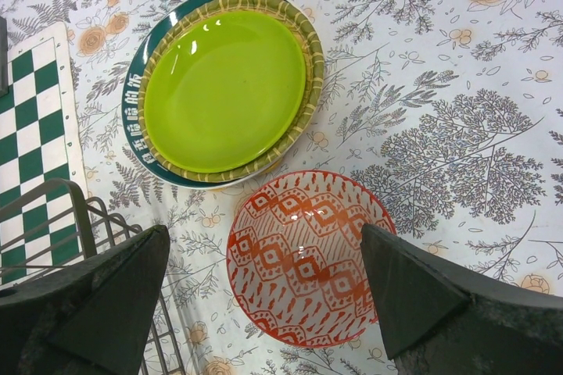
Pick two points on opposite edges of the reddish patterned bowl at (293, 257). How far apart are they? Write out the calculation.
Physical span ≈ 11.7 cm
Edges: (288, 343), (325, 172)
Apparent span = √((325 - 288)² + (343 - 172)²) = 175 px
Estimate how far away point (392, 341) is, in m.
0.11
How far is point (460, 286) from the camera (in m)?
0.08
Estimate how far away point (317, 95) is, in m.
0.26
